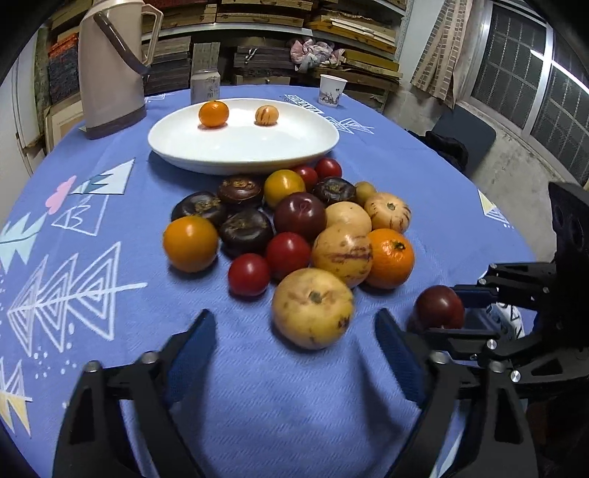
In terms of the image's left and right, which way does the white plate at pixel (240, 146) go to reach the paper cup?
(A) left
(B) right

(B) right

Ignoring left and right, is the white plate at pixel (240, 146) up or down from the large yellow fruit at pixel (311, 302) in the picture?
(A) down
(B) up

(B) up

with the paper cup as reference, is the large yellow fruit at pixel (311, 302) up or down in the image
(A) down
(B) up

(A) down

Is the large yellow fruit at pixel (311, 302) less wide than 3 cm?
(A) Yes
(B) No

(B) No

From the camera's point of view, does the white plate at pixel (240, 146) need to move closer or farther to get to the paper cup?
(A) farther
(B) closer

(A) farther

